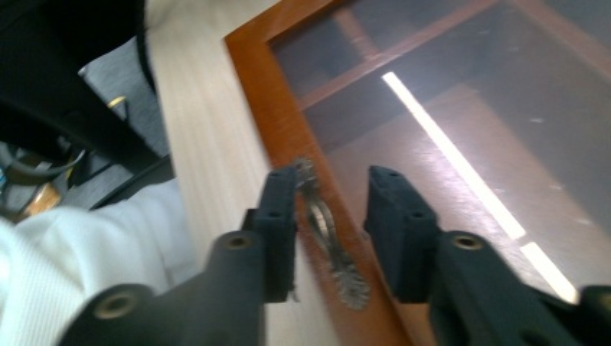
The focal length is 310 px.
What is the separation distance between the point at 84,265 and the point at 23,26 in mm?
234

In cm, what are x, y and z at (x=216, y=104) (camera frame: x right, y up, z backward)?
(-7.1, 5.6, -25.4)

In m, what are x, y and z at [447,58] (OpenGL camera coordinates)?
(0.090, 0.072, -0.195)

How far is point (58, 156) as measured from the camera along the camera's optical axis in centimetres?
143.1

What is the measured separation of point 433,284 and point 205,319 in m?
0.053

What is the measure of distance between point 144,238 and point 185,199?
0.097 m

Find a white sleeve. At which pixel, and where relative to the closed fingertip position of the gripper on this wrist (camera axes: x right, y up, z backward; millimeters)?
(79,253), offset (-197, -58, -147)

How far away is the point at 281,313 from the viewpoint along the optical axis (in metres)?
0.174

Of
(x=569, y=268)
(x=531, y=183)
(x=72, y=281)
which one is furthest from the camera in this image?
(x=72, y=281)

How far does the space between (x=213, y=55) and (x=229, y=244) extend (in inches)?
9.81

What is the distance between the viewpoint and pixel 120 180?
1397mm

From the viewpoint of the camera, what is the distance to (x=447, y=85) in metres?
0.189

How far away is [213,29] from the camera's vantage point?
0.291m

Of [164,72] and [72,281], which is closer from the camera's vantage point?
[72,281]

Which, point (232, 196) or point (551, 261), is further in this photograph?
point (232, 196)

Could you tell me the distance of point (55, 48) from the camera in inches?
12.99

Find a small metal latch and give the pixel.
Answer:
(339, 277)

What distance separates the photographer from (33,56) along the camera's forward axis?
0.321m

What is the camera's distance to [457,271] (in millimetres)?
61
